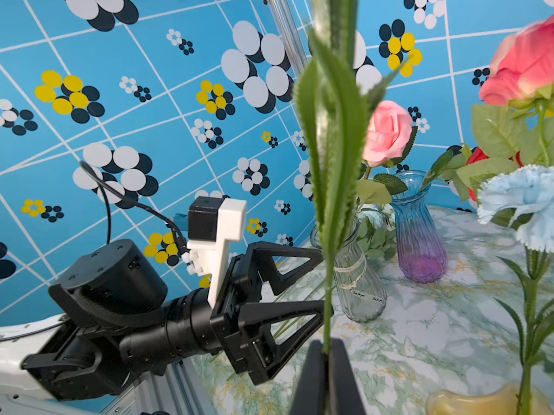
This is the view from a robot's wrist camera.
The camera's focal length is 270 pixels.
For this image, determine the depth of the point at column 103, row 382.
11 inches
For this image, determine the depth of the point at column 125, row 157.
26 inches
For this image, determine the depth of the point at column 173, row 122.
28 inches
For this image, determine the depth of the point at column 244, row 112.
31 inches
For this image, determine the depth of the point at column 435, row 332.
19 inches
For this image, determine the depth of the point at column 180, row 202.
29 inches
